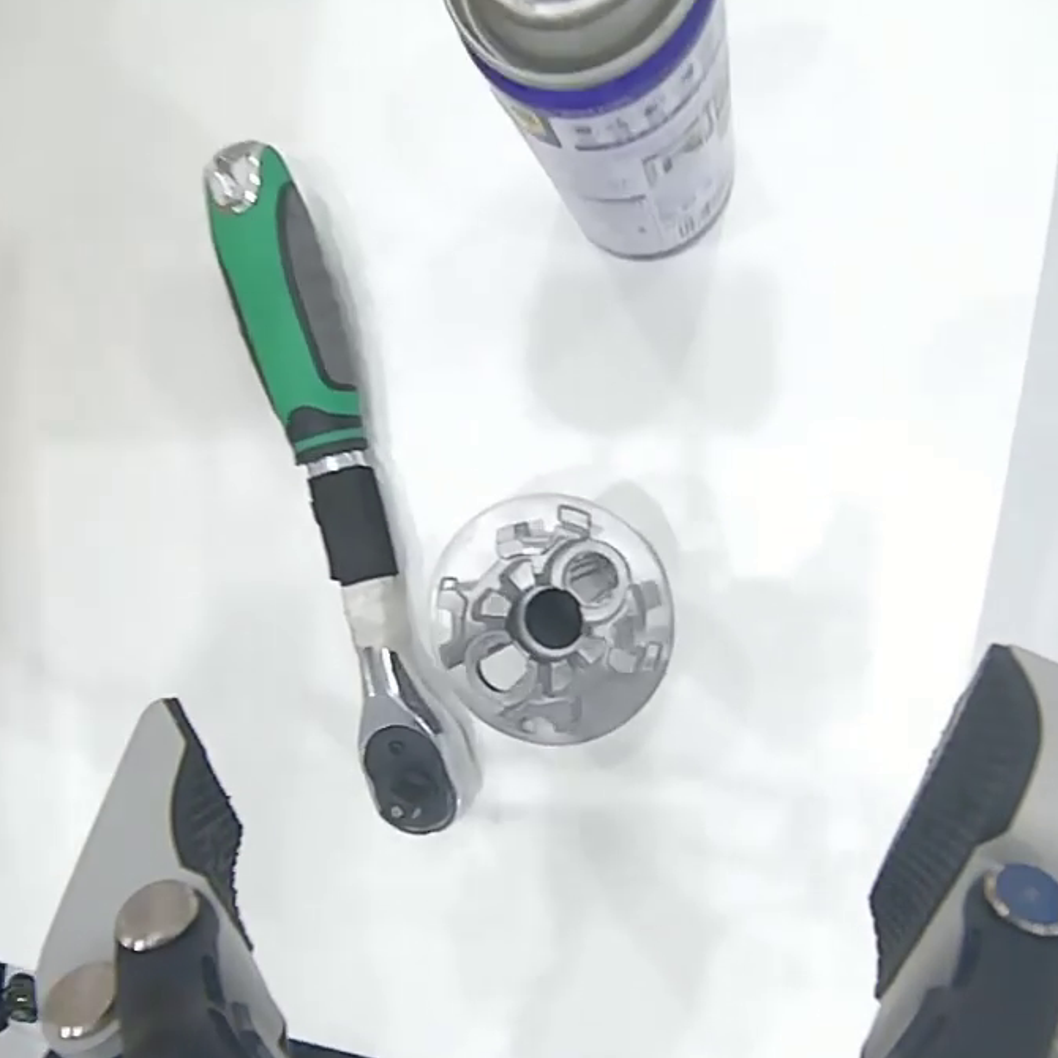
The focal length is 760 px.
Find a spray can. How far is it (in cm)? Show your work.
Pixel: (600, 71)
Endpoints: (457, 31), (723, 15)
Apparent size = sqrt((723 - 457)^2 + (31 - 15)^2) = 266 px
True size: about 4.3 cm
Depth = focal length * true size / apparent size = 760 * 4.3 / 266 = 12.3 cm
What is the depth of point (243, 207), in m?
0.205
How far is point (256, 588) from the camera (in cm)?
25.5
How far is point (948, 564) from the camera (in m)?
0.206
